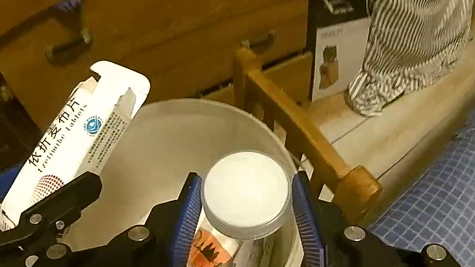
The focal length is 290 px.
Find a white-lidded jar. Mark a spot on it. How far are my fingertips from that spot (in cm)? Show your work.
Where the fingertips would meet: at (249, 187), depth ≈ 12.9 cm
White-lidded jar: at (244, 194), depth ≈ 11.6 cm
Forward = object depth - fingertip depth = 11.6 - 12.9 = -1.3 cm
Right of the fingertips ≈ -0.2 cm
Down from the fingertips ≈ 0.0 cm
Straight-line distance = sqrt(forward^2 + right^2 + down^2) = sqrt((-1.3)^2 + (-0.2)^2 + 0.0^2) = 1.3 cm
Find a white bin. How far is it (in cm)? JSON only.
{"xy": [173, 143], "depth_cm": 34.5}
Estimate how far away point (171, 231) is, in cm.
8.1
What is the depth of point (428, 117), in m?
0.945
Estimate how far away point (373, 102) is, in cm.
98.7
